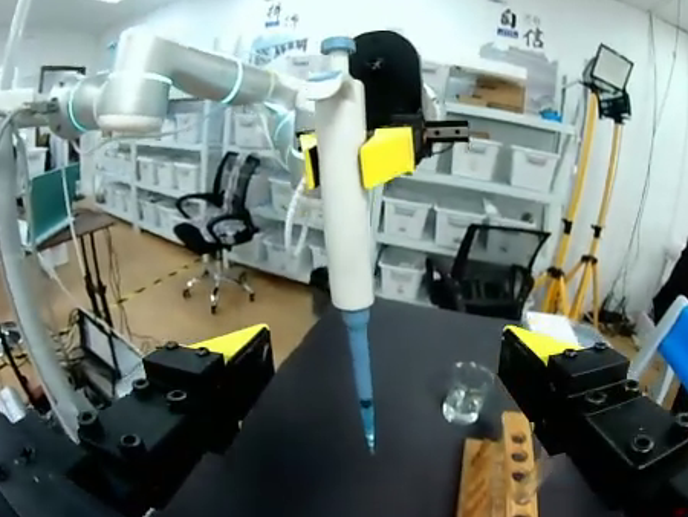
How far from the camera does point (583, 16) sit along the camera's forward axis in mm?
1368

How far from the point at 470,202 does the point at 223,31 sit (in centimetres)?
281.9

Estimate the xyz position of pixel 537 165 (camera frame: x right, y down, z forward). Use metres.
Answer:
(1.069, -0.498, 1.507)

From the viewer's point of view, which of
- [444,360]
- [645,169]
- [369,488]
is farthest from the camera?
[645,169]

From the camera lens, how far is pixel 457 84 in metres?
1.874

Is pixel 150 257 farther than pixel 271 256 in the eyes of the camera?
Yes

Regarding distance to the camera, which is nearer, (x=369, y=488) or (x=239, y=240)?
(x=369, y=488)

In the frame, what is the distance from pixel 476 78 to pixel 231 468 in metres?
2.242

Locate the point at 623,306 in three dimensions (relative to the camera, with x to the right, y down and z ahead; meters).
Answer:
(2.295, 0.504, 1.941)

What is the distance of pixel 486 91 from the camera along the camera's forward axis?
5.562ft

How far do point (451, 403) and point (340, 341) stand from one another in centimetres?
26.4

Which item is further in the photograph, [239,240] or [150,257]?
[150,257]

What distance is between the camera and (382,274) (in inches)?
81.08

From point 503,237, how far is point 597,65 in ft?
3.428

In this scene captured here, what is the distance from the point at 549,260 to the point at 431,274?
0.806 metres

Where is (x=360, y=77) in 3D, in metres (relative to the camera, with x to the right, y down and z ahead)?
(0.009, -0.137, 0.218)

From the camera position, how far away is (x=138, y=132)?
0.423 meters

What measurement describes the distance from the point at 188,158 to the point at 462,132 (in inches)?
122.01

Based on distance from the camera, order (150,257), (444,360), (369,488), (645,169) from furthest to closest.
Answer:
(150,257) → (645,169) → (444,360) → (369,488)

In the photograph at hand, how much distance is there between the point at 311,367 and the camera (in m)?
0.554

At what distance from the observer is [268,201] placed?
2342 millimetres

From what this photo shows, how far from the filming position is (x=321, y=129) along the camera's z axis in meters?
0.141

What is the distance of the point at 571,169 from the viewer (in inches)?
56.98
